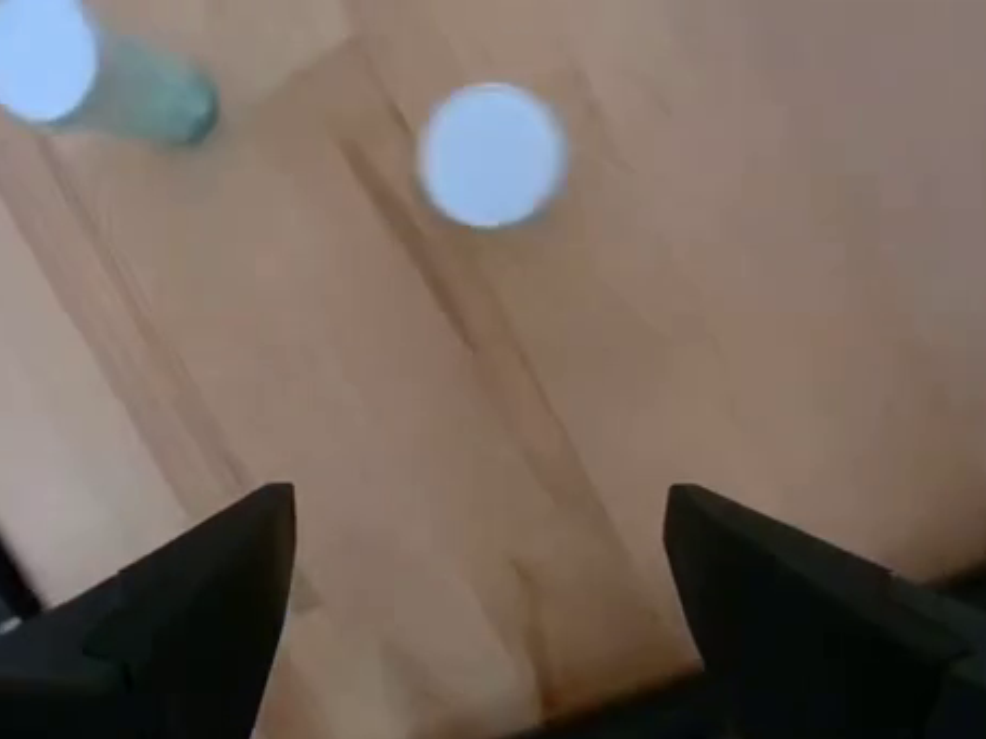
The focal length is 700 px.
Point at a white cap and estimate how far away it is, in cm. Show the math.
Location: (495, 144)
Endpoints: (419, 154), (566, 154)
Apparent size = 566 - 419 = 147 px
Real size ≈ 2.7 cm
Distance from the camera = focal length · real size / apparent size = 700 · 2.7 / 147 = 12.9 cm
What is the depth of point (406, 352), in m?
0.20
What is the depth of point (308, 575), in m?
0.22
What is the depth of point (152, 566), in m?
0.07
